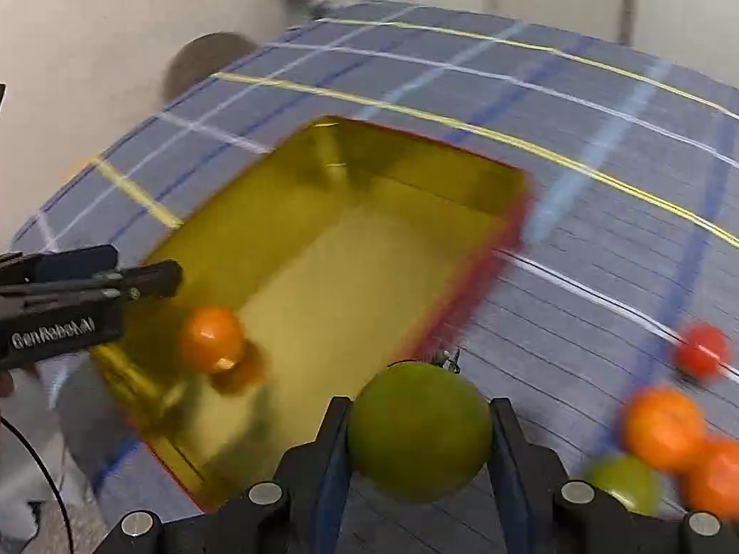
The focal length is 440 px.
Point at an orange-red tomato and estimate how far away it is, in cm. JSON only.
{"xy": [664, 427], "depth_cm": 16.0}
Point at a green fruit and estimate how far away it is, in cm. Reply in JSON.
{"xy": [419, 430], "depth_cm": 9.7}
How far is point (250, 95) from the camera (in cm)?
46.5
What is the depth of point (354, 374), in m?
0.227
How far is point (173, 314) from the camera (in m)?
0.263
